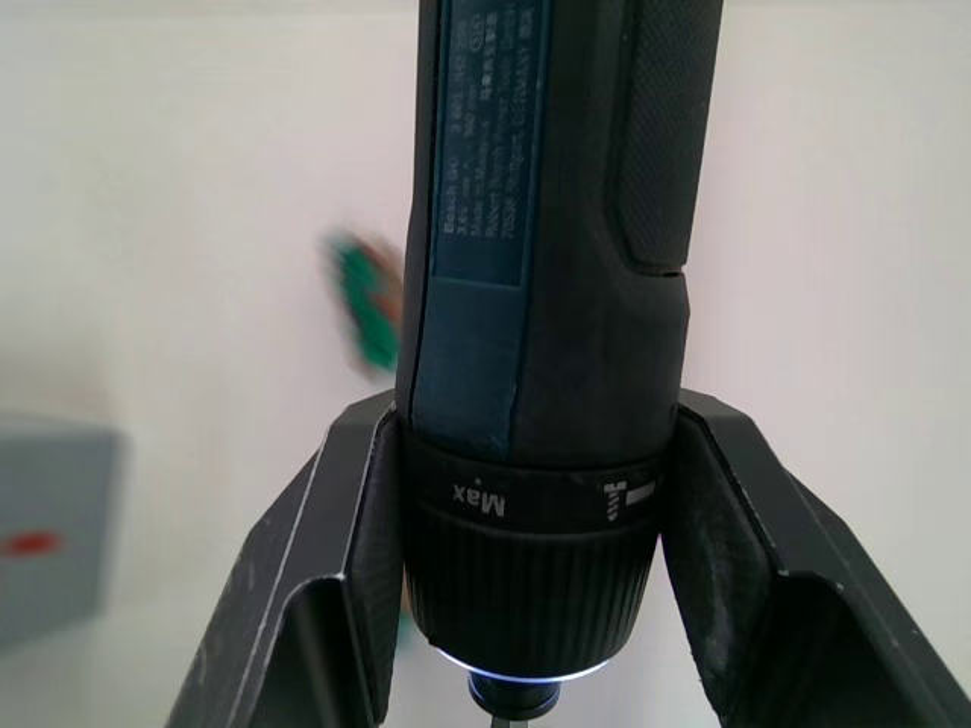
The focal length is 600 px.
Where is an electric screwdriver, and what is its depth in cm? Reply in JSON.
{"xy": [565, 106], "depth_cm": 6.2}
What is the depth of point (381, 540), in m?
0.069
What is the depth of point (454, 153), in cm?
6.8
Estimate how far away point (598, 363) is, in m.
0.068
